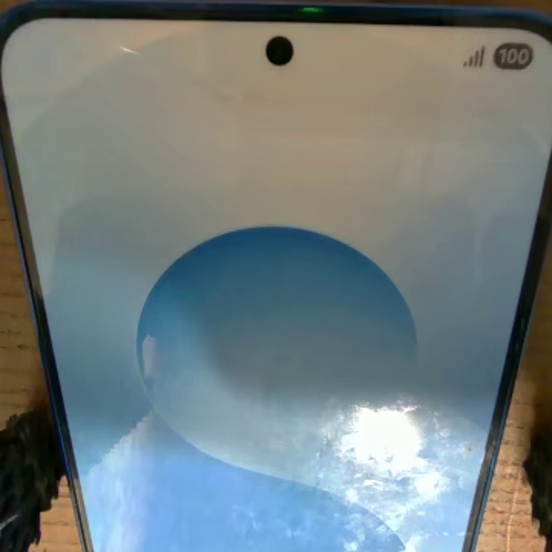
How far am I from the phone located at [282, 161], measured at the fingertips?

5.7 centimeters

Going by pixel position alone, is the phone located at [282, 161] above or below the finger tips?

above

